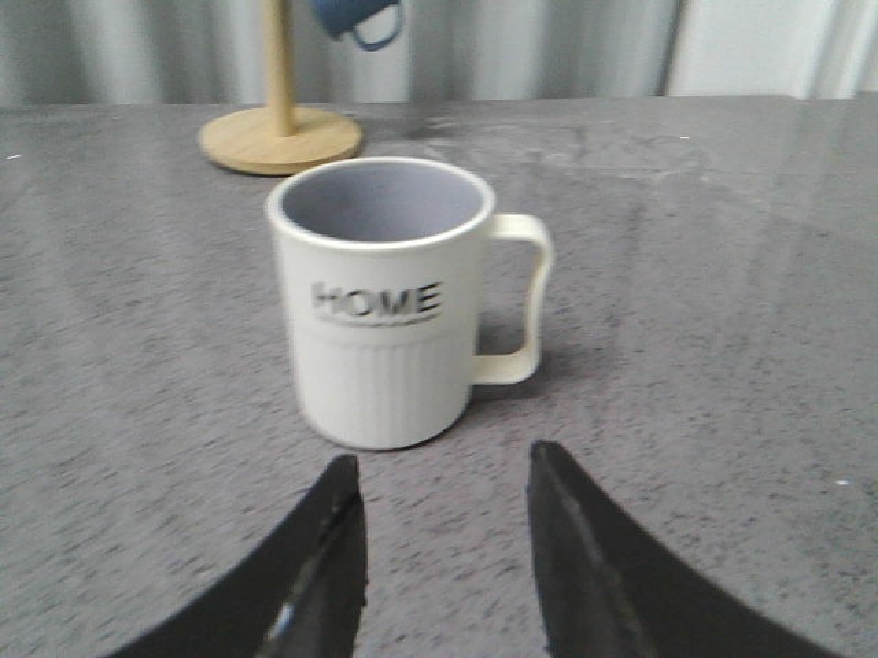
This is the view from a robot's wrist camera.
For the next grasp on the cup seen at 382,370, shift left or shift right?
That's left.
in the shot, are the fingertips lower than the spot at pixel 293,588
No.
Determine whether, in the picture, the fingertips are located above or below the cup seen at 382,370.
The fingertips appear below the cup seen at 382,370 in the picture.
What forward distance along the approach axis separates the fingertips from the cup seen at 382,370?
Something like 0.133m.
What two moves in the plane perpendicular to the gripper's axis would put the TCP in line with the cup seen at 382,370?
You'd move 0.024m left and 0.039m down.
